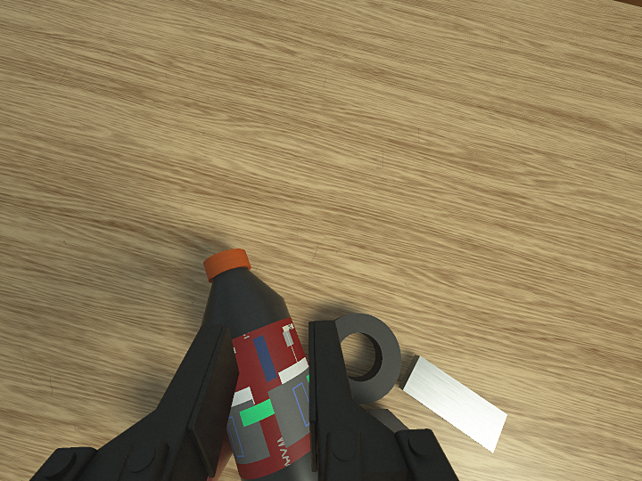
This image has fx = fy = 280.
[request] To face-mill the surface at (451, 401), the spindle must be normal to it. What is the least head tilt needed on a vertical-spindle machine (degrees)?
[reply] 0 deg
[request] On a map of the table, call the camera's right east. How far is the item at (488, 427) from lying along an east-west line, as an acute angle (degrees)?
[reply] 33 deg
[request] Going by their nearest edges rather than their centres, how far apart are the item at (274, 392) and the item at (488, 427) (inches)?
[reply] 2 inches
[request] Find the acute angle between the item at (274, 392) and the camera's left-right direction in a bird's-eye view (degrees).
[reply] 67 deg
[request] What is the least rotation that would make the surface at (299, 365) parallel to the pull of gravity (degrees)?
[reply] 33 deg
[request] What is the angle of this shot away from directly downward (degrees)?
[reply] 18 deg
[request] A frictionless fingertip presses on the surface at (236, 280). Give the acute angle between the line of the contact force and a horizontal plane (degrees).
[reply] 55 deg
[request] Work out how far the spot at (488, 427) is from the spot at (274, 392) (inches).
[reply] 6 inches
